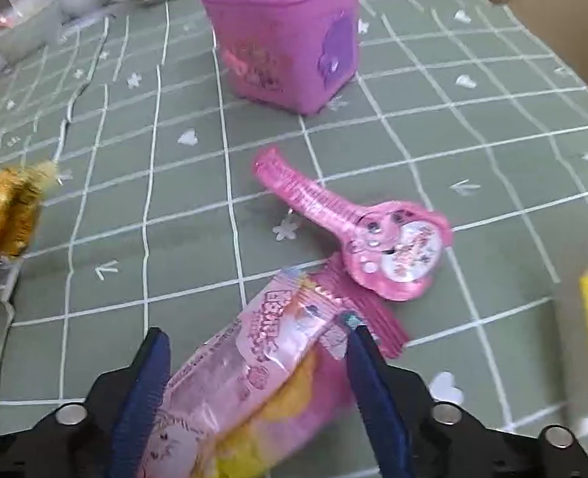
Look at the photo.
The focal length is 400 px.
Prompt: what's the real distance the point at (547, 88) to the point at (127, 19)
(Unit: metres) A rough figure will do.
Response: about 0.45 meters

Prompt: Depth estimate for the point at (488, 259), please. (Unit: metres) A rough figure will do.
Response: about 0.18 meters

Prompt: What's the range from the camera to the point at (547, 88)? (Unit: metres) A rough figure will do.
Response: about 0.24 meters

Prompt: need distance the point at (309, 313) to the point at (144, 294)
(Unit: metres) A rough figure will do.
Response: about 0.09 meters

